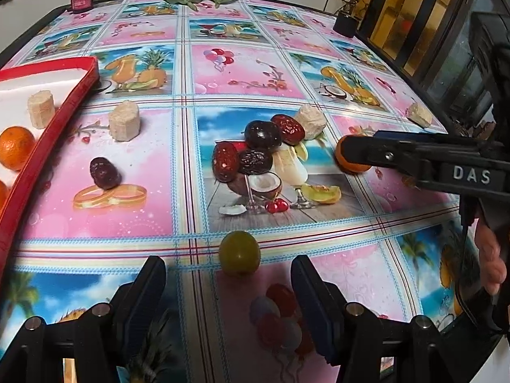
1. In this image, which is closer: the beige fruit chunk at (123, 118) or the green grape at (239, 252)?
green grape
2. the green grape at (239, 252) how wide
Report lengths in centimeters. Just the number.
2.2
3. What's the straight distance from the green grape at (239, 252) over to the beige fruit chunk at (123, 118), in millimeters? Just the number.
128
